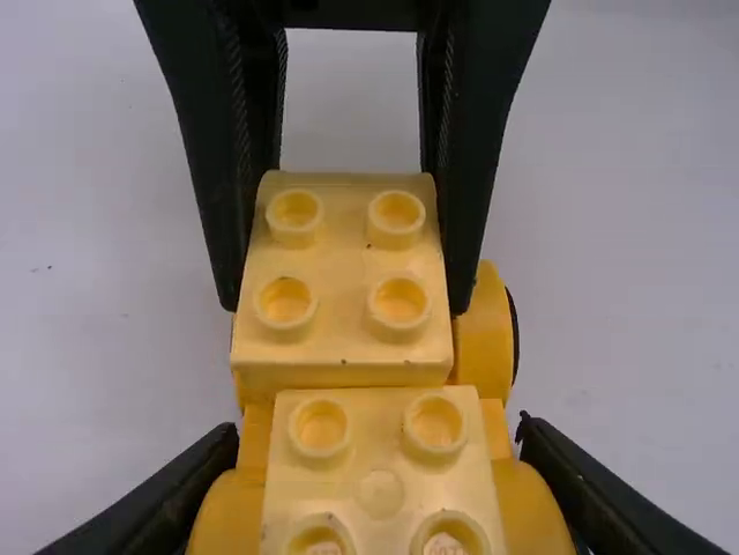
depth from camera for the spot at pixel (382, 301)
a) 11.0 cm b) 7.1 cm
b) 7.1 cm
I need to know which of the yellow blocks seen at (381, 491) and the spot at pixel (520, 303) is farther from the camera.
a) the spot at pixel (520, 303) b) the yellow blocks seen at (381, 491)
a) the spot at pixel (520, 303)
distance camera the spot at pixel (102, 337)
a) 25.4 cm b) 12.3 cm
b) 12.3 cm
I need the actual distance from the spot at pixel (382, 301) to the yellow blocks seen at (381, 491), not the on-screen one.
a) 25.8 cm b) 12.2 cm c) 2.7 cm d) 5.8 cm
c) 2.7 cm
